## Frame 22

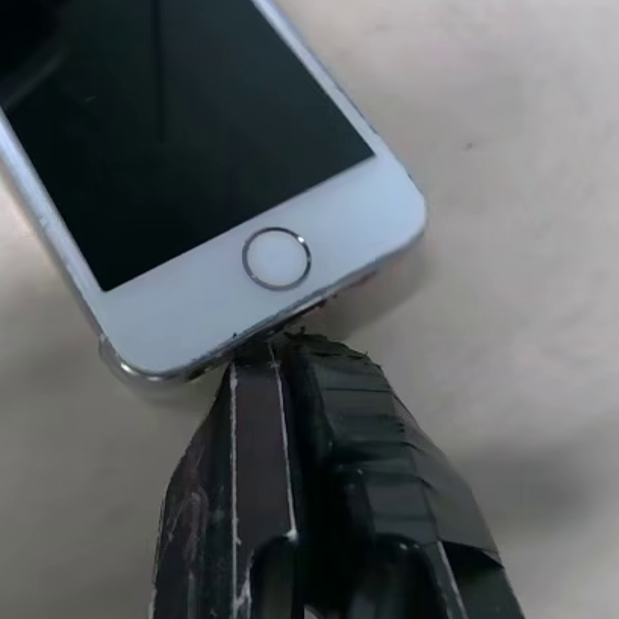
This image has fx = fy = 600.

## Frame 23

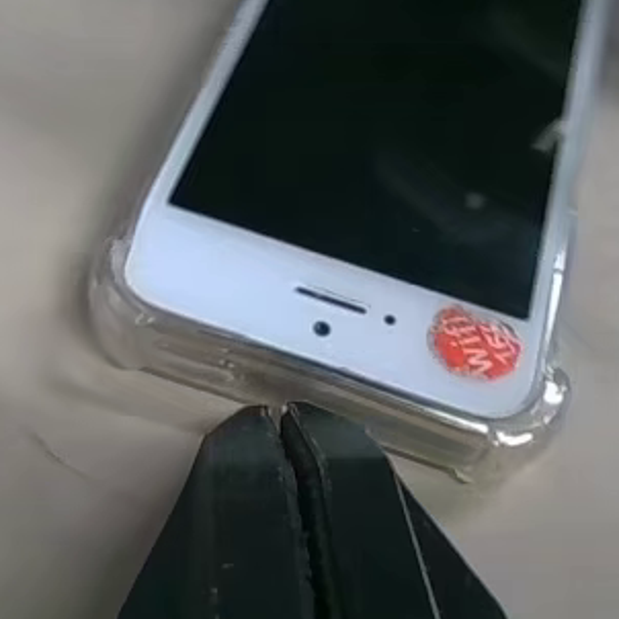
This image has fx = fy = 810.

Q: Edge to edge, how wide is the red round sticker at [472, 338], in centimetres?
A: 1.2 centimeters
